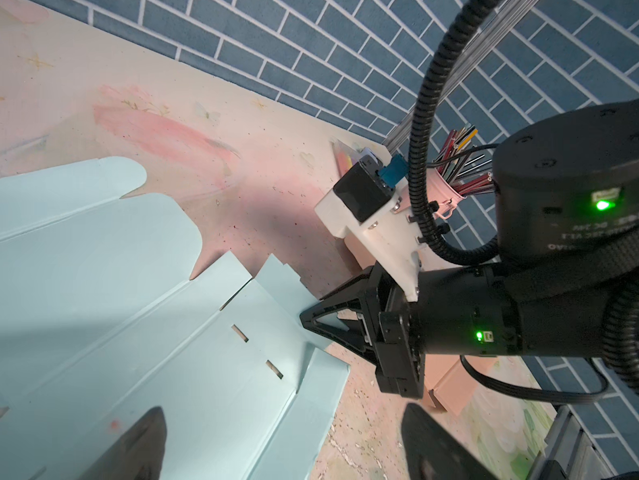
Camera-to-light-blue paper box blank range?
about 0.20 metres

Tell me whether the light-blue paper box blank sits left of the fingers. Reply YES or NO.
YES

